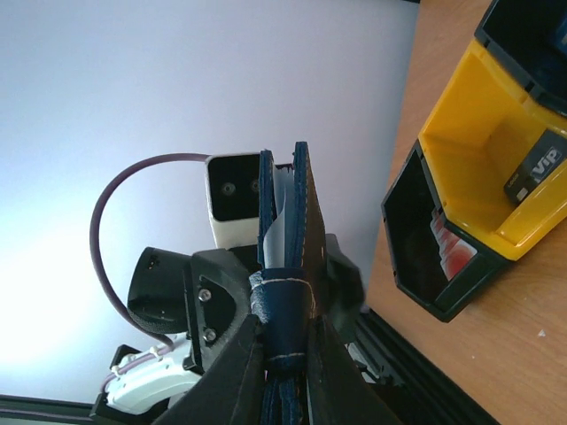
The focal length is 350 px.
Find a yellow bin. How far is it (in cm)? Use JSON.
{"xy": [485, 123], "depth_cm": 38.7}
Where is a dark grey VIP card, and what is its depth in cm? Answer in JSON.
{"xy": [547, 152], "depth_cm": 30.7}
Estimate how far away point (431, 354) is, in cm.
45.3
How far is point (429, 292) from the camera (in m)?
0.400
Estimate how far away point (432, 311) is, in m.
0.389
